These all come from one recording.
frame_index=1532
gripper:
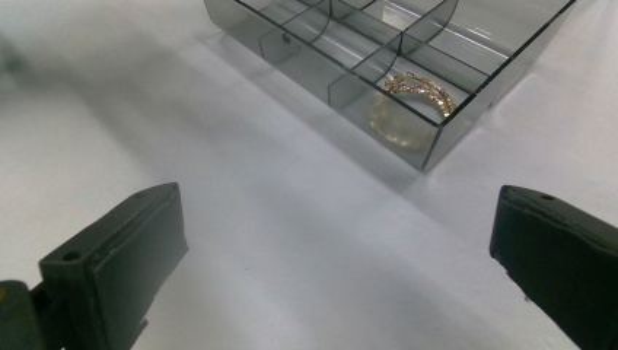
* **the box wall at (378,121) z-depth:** 15 centimeters.
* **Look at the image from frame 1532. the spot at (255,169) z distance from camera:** 17 centimeters.
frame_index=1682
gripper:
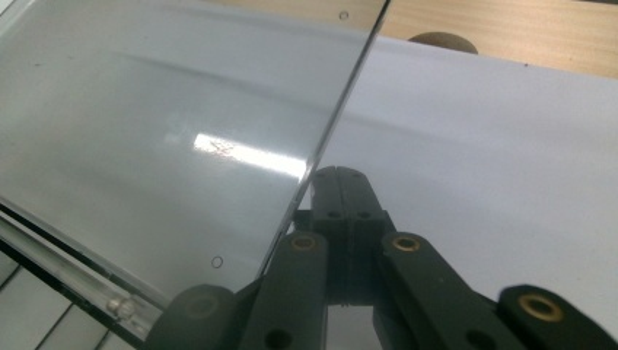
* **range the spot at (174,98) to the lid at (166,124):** 2 centimeters.
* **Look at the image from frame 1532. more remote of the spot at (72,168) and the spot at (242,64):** The spot at (242,64).
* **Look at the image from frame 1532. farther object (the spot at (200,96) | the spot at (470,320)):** The spot at (200,96).
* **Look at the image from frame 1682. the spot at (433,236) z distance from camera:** 13 centimeters.
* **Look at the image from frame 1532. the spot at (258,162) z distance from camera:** 17 centimeters.
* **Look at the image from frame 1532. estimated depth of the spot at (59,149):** 19 centimeters.
